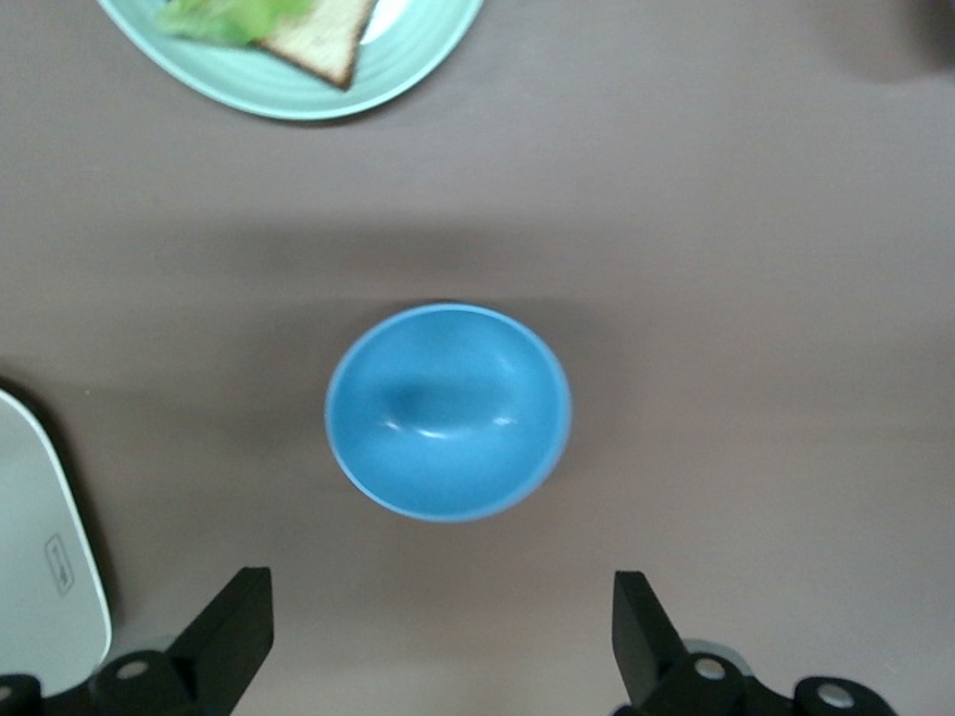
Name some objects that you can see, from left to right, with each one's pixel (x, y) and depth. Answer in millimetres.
bread slice: [324, 41]; 281 mm
mint green plate: [403, 41]; 294 mm
blue bowl: [437, 412]; 371 mm

